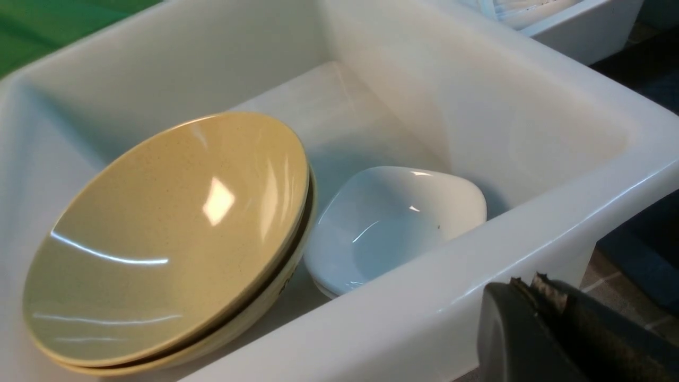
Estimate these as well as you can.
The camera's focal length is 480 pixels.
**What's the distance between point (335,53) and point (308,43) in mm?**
39

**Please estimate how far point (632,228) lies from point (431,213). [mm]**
150

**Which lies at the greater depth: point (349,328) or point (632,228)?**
point (632,228)

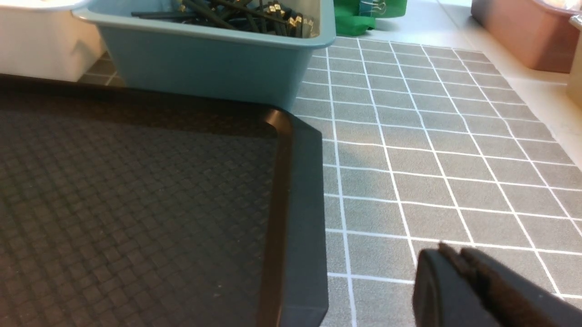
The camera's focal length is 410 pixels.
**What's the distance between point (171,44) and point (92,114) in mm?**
102

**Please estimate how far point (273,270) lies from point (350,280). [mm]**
57

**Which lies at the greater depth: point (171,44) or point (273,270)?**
point (171,44)

